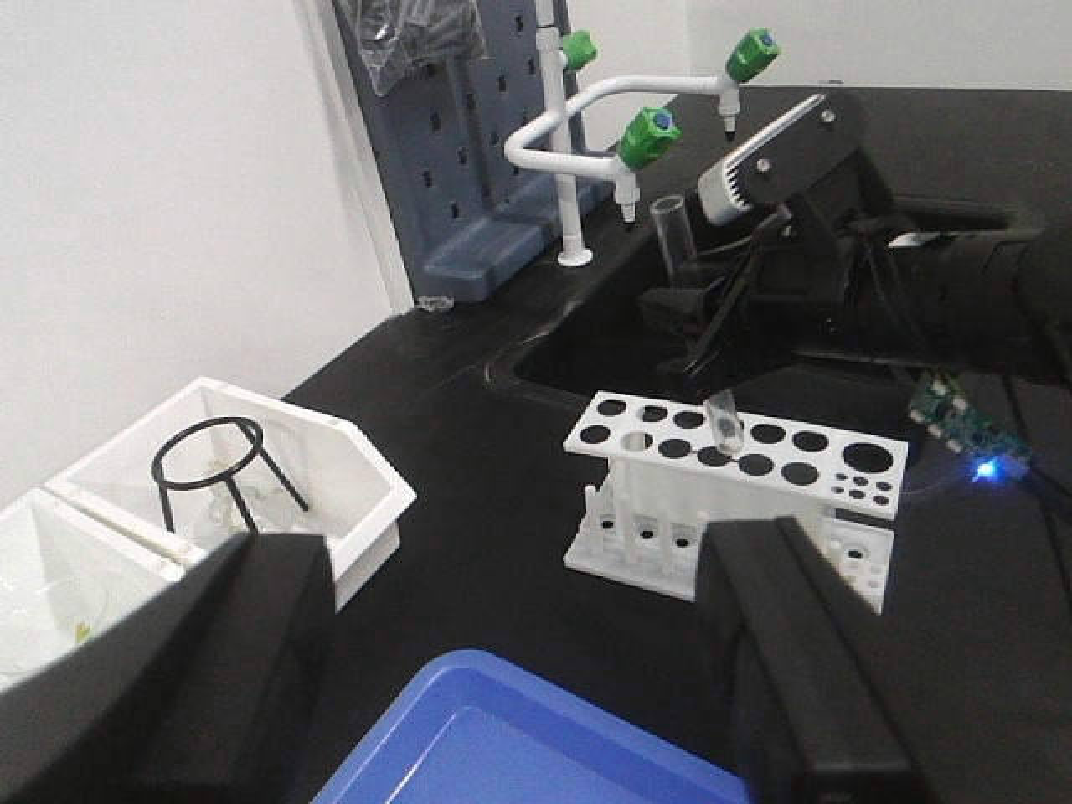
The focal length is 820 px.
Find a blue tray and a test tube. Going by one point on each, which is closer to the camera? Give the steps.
Blue tray: at (474, 732), depth ≈ 53.0 cm
Test tube: at (667, 210), depth ≈ 43.7 cm
Comparison: 43.7 < 53.0
Closer: test tube
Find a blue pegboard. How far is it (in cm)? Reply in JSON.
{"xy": [474, 216], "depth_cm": 106.4}
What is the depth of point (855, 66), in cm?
137.5
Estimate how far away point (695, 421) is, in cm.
60.7
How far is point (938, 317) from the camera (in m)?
0.333
